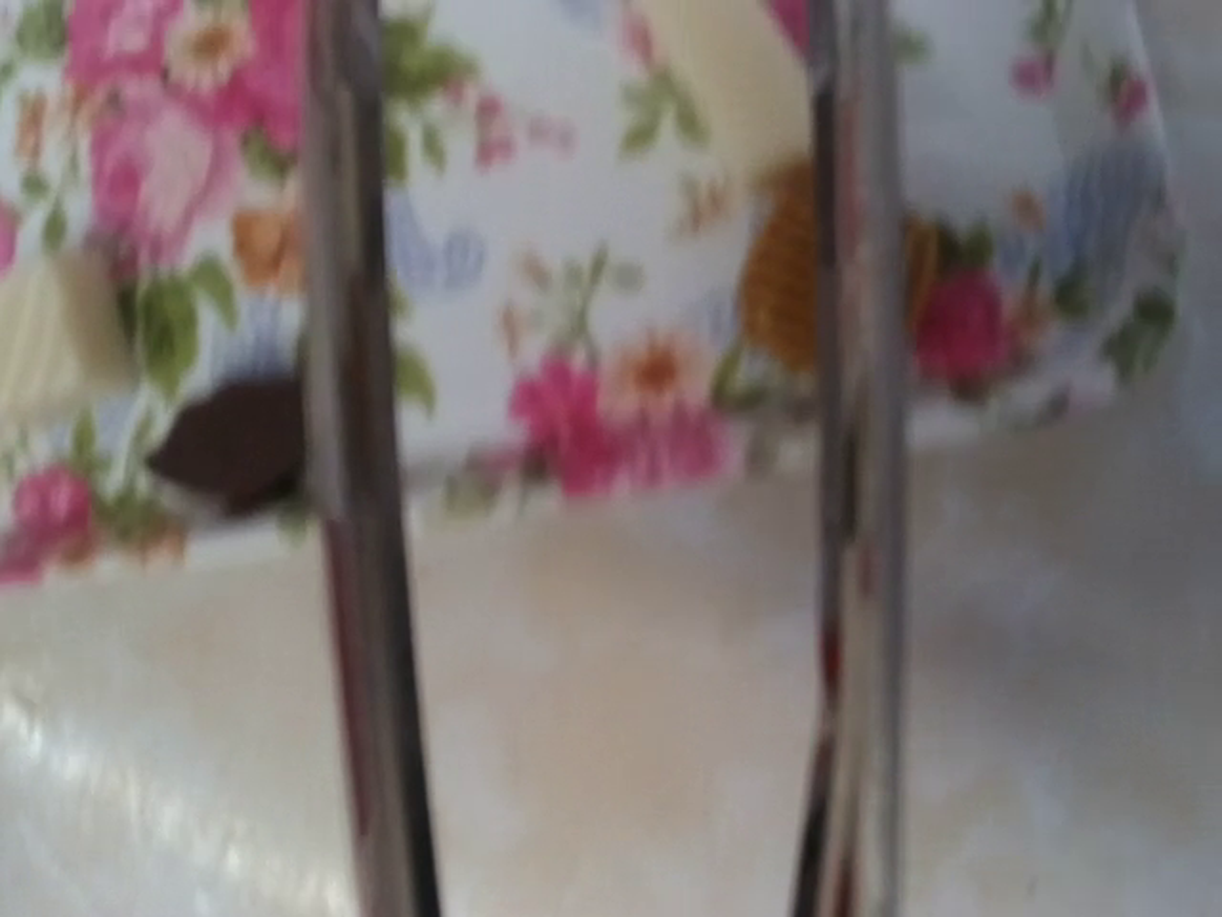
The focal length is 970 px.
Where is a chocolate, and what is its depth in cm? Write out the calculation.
Pixel: (231, 449)
Edge pixels: (221, 388), (231, 516)
Apparent size = √((231 − 221)² + (516 − 388)²) = 128 px
Physical size ≈ 2.1 cm
Depth = focal length × physical size ÷ apparent size = 970 × 2.1 ÷ 128 = 15.9 cm
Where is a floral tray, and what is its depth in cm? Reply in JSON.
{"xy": [569, 228], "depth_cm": 15.2}
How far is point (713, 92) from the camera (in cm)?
14.0
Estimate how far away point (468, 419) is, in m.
0.15
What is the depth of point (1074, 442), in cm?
14.7
